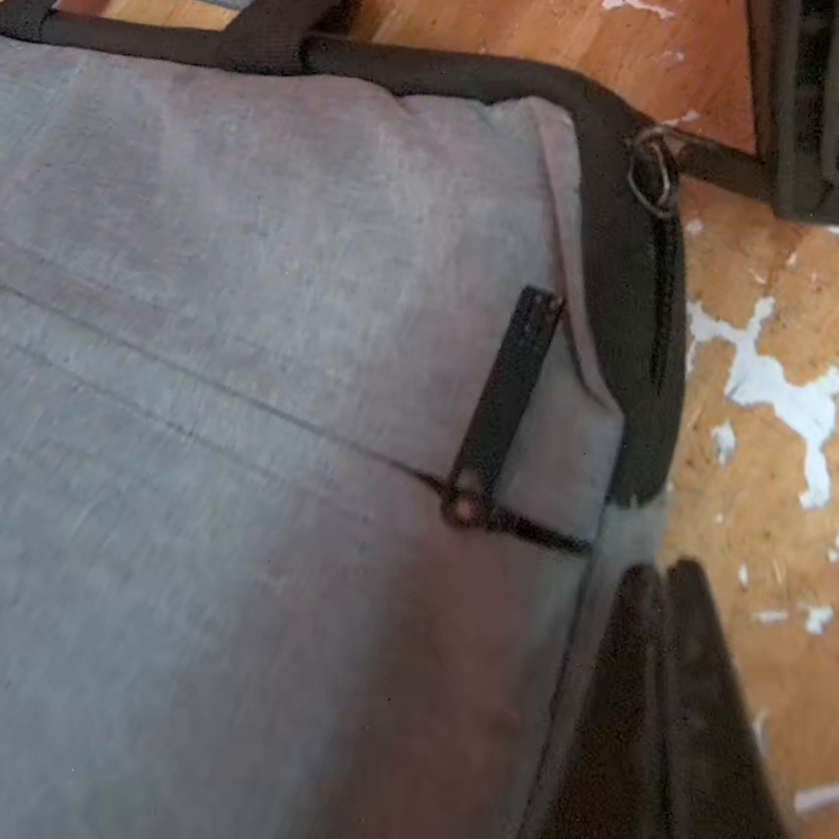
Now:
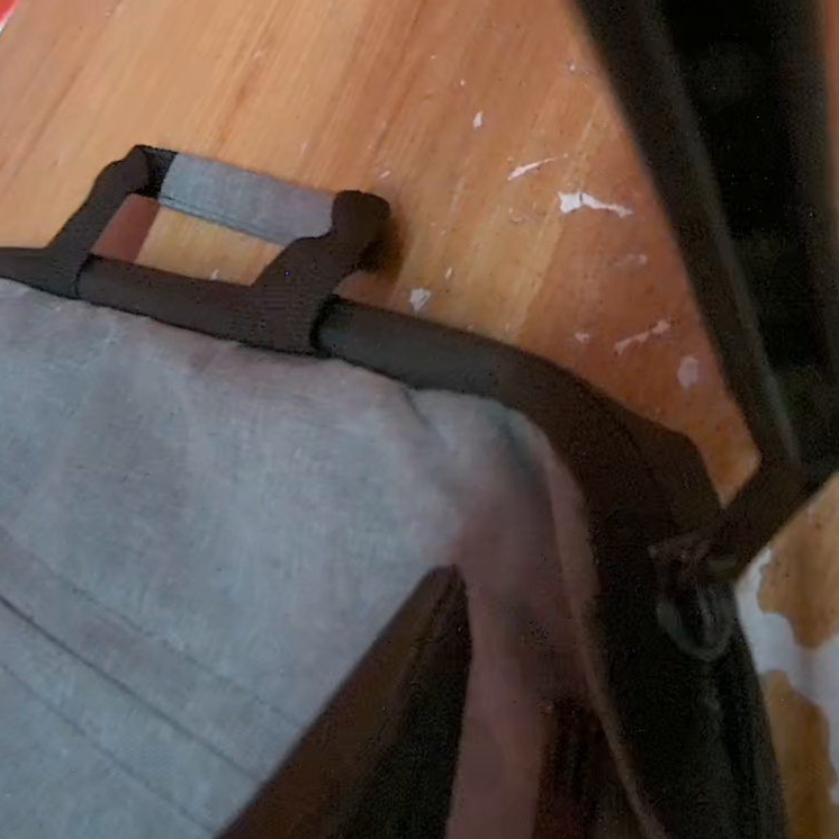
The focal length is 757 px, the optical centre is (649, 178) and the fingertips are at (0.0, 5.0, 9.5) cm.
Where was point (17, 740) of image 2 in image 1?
out of view
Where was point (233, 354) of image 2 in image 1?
[216, 74]
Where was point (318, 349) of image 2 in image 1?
[305, 66]
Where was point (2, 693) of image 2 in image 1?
out of view
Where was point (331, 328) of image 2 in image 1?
[318, 52]
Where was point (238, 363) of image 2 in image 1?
[224, 77]
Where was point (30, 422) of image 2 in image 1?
out of view
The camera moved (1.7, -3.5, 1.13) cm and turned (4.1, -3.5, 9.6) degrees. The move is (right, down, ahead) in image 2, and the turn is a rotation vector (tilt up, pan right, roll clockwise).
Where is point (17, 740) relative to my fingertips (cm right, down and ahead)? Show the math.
Match in image 1: out of view, so can't triangulate
Depth: about 16.1 cm
Right of the camera: about -13.5 cm
Down from the camera: about 11.2 cm
Offset = (right, down, depth) - fingertips = (-13.5, 11.2, 16.1) - (0.0, 5.0, 9.5) = (-13.5, 6.2, 6.6) cm
Between the fingers? no
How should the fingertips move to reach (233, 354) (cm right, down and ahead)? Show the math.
Match in image 1: (216, 74)
Lens distortion: small, but non-square pixels can throw off triangulation
Depth: about 20.7 cm
Right of the camera: about -11.4 cm
Down from the camera: about 4.5 cm
Offset = (right, down, depth) - fingertips = (-11.4, 4.5, 20.7) - (0.0, 5.0, 9.5) = (-11.4, -0.5, 11.2) cm
Between the fingers? no
